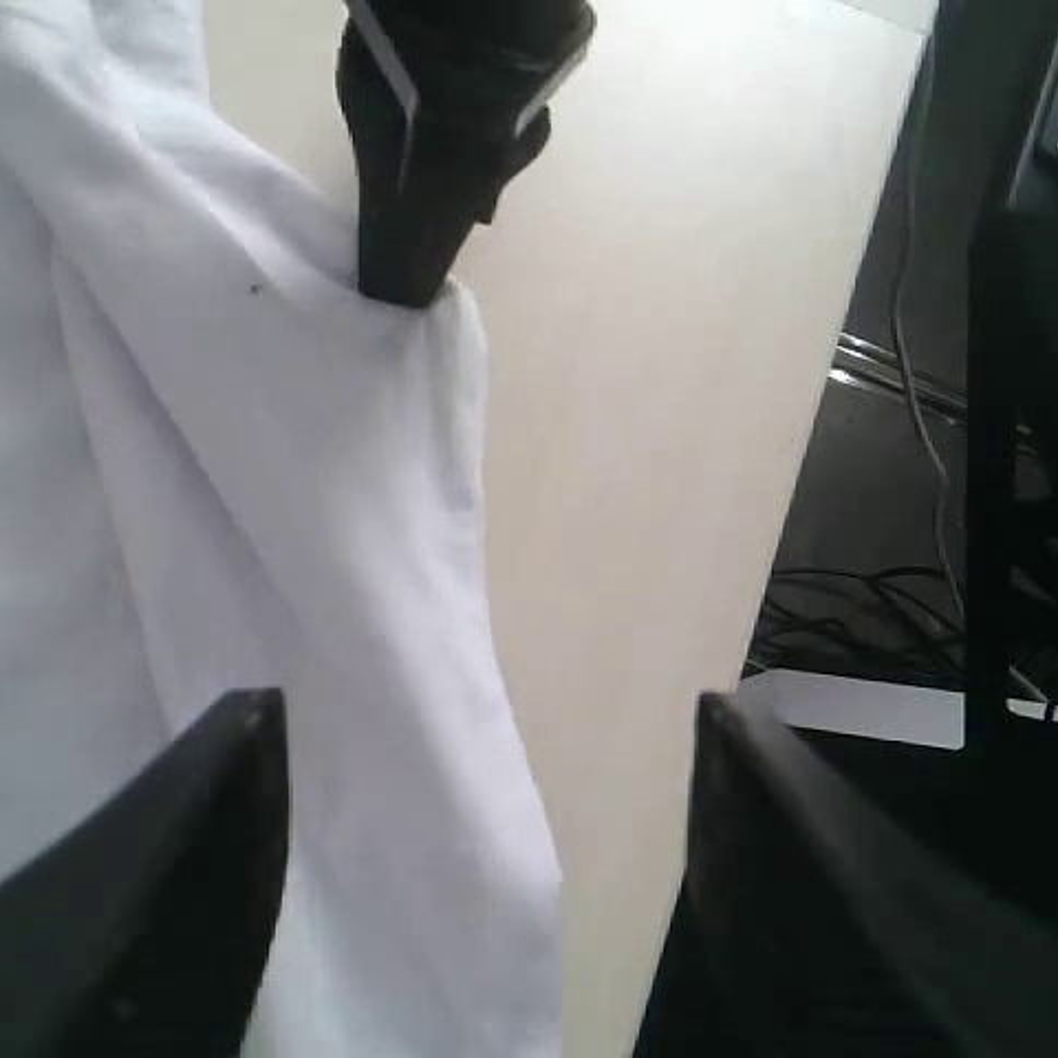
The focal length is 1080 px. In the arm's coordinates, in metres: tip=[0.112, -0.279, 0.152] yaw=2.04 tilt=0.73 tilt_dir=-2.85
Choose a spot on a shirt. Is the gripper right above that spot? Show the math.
Shirt: pixel (294, 576)
Spot straight below the gripper: (394, 833)
Offset right in the picture ≈ -0.028 m
Offset up in the picture ≈ 0.064 m
Picture right, in the arm's axes = (cos(yaw), sin(yaw)) = (cos(2.04), sin(2.04)) = (-0.452, 0.892)
Picture up, in the arm's axes = (-sin(yaw), cos(yaw)) = (-0.892, -0.452)
Move = offset right × picture right + offset up × picture up = -0.028 × (-0.452, 0.892) + 0.064 × (-0.892, -0.452) = (-0.044, -0.054) m
New position = tip + move = (0.112, -0.279) + (-0.044, -0.054) = (0.068, -0.333) m
Length of the move = √((-0.044)² + (-0.054)²) = 0.070 m
Lined up (within 0.02 m)? 0.070 ≥ 0.02, so no
